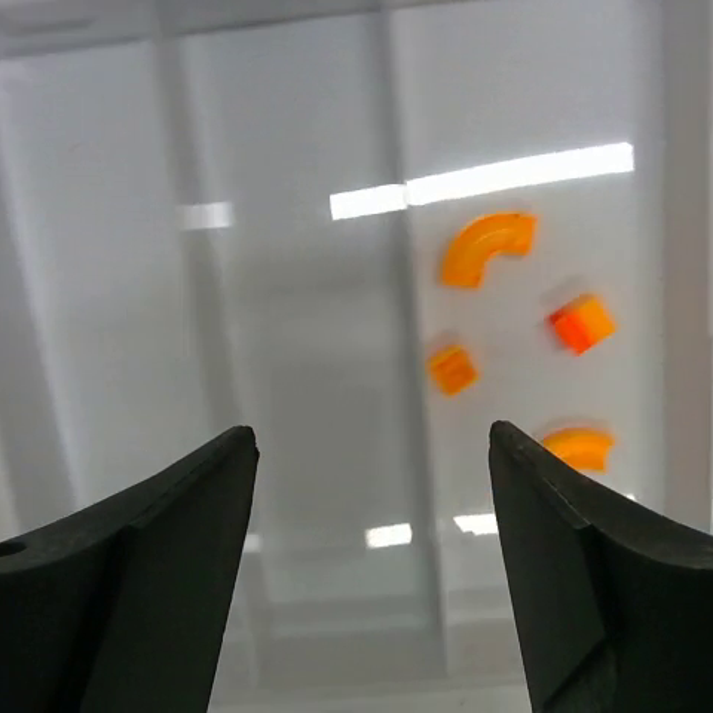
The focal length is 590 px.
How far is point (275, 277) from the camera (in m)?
0.236
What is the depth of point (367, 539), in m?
0.260
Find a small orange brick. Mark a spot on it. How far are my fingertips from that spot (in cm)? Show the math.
Where the fingertips would meet: pixel (371, 436), depth ≈ 14.9 cm
Small orange brick: pixel (453, 372), depth ≈ 23.7 cm
Forward = object depth − fingertip depth = 23.7 − 14.9 = 8.8 cm
Right of the fingertips ≈ 3.0 cm
Down from the fingertips ≈ -1.5 cm
Total distance = √(forward² + right² + down²) = √(8.8² + 3.0² + (-1.5)²) = 9.4 cm
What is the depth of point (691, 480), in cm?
25.0
